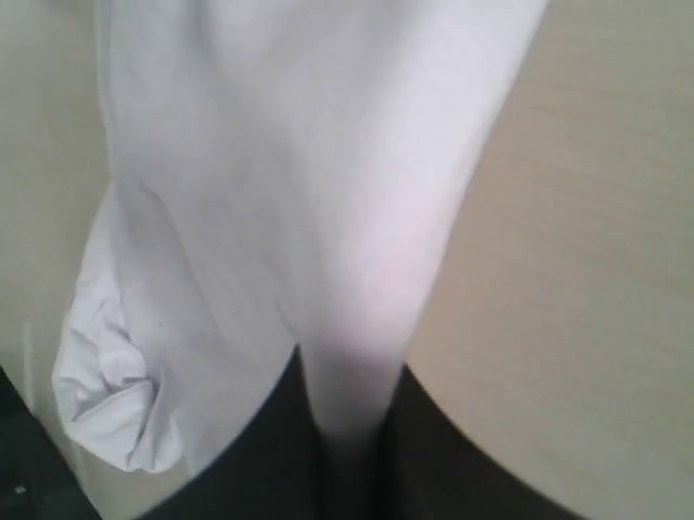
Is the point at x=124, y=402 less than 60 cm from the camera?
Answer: yes
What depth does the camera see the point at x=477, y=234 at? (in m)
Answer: 0.172 m
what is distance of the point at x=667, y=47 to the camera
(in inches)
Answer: 5.1 in
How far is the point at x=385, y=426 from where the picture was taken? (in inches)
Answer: 3.2 in
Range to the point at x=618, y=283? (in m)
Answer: 0.144 m
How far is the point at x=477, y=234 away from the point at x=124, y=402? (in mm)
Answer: 272 mm
